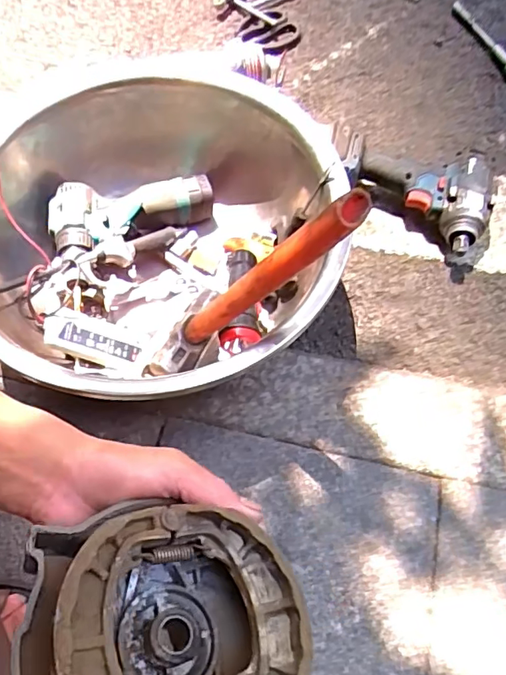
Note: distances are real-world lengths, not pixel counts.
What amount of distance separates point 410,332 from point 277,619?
43.9cm

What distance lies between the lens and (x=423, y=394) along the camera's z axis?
60.0 centimetres

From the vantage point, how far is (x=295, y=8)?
932 millimetres

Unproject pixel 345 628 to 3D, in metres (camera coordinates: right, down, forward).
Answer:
(0.086, 0.275, 0.476)

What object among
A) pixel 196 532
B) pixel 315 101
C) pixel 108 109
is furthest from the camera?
pixel 315 101

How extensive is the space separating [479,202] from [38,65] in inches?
27.73

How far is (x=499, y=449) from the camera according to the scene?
0.568m

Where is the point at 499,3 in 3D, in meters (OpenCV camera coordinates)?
(0.402, -0.546, 0.941)

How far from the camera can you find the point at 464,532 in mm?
524

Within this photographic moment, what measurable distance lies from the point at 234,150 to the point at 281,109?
0.361 ft

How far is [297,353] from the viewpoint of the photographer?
623mm

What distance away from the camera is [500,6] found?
940 millimetres

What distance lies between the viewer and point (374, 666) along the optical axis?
1.515ft

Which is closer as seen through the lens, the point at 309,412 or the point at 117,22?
the point at 309,412

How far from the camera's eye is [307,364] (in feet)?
2.022

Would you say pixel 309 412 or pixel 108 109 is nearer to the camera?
pixel 309 412

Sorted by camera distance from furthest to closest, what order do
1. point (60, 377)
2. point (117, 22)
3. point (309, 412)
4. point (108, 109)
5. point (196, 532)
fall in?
point (117, 22)
point (108, 109)
point (309, 412)
point (60, 377)
point (196, 532)

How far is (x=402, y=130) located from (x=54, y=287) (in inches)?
21.51

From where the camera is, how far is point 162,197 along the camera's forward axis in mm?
661

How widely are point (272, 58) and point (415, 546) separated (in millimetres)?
718

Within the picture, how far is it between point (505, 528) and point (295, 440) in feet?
0.738

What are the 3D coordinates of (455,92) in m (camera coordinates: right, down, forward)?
(0.300, -0.362, 0.838)

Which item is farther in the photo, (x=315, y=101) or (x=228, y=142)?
(x=315, y=101)
